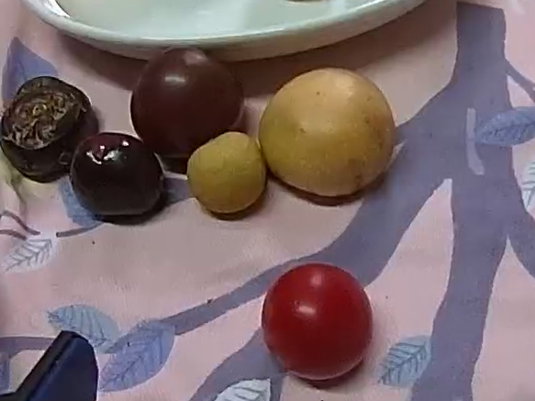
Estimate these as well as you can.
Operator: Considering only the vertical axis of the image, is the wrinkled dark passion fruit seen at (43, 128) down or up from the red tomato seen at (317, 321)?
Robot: up
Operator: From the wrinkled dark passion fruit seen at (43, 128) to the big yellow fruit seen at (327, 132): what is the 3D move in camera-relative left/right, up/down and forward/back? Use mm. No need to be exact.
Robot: 107 mm right; 4 mm down; 16 mm back
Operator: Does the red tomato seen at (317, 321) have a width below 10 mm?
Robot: no
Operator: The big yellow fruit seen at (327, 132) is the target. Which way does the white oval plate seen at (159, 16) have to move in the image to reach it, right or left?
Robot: right
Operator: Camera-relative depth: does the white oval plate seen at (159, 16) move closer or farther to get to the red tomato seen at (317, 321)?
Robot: closer
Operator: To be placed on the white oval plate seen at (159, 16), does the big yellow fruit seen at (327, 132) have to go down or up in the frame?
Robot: up
